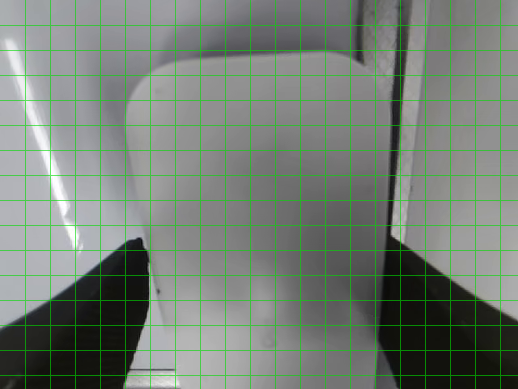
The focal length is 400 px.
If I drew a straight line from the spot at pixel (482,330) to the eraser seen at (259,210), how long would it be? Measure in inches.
approx. 2.0 in

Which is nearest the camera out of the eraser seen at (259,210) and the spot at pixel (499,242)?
the eraser seen at (259,210)

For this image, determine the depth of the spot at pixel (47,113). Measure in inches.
approx. 5.1 in

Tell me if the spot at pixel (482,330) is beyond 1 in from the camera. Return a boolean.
true

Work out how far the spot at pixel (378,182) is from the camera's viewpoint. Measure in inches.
approx. 3.7 in

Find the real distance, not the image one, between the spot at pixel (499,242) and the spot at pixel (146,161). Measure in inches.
approx. 5.0 in

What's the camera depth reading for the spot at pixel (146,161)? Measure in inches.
approx. 3.7 in

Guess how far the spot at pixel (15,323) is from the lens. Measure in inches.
approx. 3.0 in

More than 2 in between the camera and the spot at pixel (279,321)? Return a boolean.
true

